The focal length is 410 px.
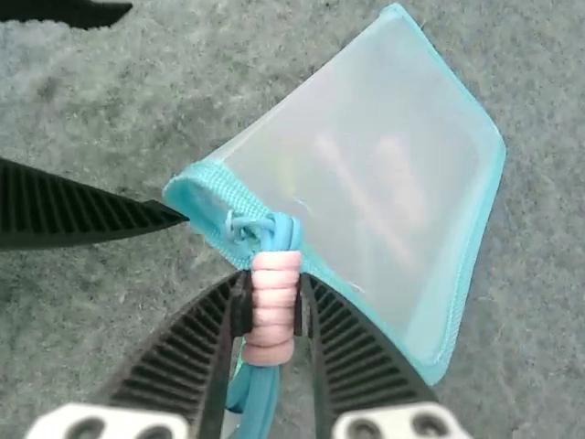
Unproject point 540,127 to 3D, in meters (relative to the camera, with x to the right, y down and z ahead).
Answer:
(0.182, -0.070, 0.314)

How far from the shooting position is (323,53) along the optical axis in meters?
0.28

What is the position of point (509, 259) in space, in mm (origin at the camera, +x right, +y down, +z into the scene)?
(143, 27, 284)

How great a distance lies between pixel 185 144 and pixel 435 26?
0.685 feet

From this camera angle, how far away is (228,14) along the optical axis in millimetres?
275

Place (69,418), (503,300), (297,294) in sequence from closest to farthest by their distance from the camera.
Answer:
(69,418) → (297,294) → (503,300)

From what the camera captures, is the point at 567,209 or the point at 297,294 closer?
the point at 297,294

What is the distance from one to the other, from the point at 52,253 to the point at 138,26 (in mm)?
148

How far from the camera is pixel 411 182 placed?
0.890 ft

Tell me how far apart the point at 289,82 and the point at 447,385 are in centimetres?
21.9

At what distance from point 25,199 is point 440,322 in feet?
0.72

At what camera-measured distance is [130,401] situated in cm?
7.9

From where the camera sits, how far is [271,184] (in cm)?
23.6

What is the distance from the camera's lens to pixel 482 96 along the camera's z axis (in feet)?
1.01

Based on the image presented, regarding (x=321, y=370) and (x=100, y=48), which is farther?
(x=100, y=48)

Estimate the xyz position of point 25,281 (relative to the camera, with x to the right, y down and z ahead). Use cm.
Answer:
(-14.9, 3.3, 22.3)

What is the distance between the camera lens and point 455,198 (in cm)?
28.7

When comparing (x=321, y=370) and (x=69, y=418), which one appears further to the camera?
(x=321, y=370)

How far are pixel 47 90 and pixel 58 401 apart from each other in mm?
174

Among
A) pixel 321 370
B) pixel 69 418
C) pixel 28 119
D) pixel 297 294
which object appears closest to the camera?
pixel 69 418

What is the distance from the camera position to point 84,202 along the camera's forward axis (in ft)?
0.42

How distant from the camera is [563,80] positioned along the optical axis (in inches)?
12.96
